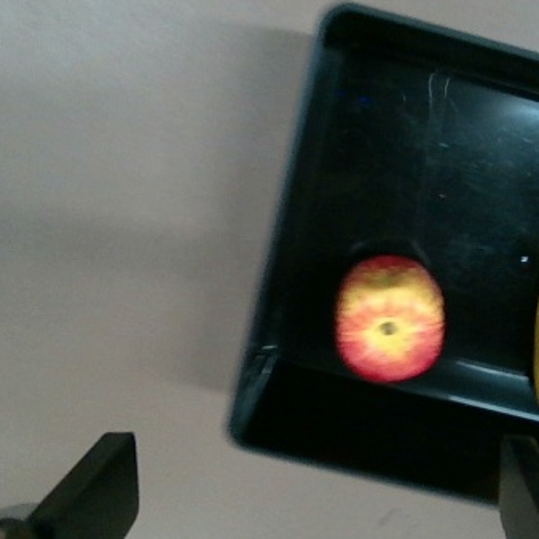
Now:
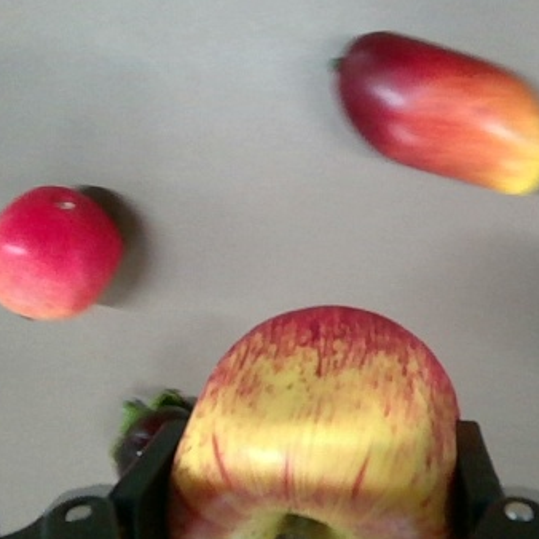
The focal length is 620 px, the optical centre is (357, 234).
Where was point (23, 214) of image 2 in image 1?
out of view
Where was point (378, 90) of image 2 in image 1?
out of view
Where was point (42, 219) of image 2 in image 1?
out of view
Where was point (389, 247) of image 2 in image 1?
out of view
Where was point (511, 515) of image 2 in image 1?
on the gripper
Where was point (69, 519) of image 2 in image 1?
on the gripper
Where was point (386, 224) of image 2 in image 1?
out of view
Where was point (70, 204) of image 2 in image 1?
out of view
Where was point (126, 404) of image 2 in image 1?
out of view
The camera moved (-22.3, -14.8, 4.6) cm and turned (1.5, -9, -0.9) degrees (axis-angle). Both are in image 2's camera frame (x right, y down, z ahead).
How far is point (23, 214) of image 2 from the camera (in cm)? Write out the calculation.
In image 1: out of view, so can't triangulate
Estimated depth ≈ 34.8 cm
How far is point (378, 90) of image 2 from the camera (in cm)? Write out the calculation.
In image 1: out of view, so can't triangulate
Estimated depth ≈ 30.4 cm
